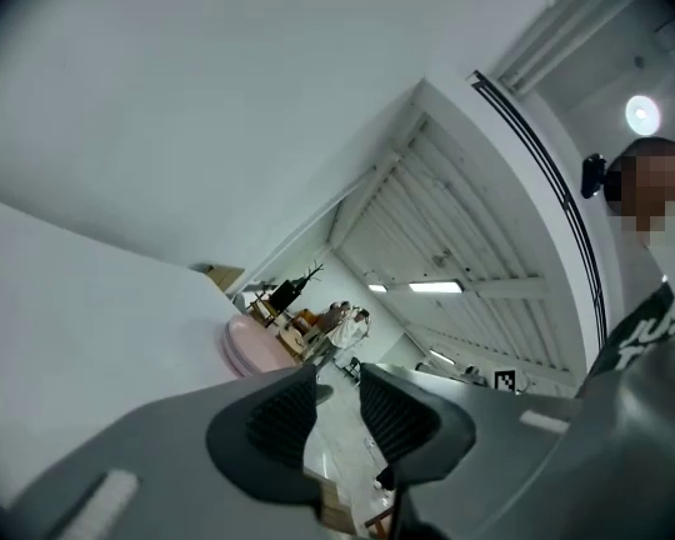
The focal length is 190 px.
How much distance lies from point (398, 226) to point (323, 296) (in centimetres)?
233.7

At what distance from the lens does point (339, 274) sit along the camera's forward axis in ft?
14.82

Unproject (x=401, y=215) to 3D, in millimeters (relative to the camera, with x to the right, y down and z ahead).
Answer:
(944, -806, 2646)

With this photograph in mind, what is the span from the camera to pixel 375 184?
2.26 meters

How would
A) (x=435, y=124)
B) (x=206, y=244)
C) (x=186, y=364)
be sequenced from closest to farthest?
(x=186, y=364) < (x=206, y=244) < (x=435, y=124)

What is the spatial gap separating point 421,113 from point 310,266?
3.57 m

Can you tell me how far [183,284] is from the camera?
469 mm

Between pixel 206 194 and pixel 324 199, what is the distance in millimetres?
1252

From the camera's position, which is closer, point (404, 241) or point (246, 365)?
point (246, 365)

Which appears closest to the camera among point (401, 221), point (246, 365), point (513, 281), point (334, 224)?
point (246, 365)

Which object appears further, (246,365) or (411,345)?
(411,345)

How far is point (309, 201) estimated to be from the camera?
1.45 metres

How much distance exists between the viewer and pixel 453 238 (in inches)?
83.29

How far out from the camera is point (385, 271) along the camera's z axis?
4.51 metres

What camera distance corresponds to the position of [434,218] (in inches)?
84.76

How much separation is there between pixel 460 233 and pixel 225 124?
2.33m

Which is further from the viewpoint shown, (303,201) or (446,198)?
(446,198)

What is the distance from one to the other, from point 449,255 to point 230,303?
8.698ft

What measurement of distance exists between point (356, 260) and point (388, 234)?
55.46 inches

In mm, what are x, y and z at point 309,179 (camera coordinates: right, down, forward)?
(-176, -569, 1116)

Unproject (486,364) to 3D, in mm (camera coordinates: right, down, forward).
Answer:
(3127, 1966, 3070)

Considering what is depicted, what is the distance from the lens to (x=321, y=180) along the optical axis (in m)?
1.28

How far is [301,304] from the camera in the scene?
165.95 inches
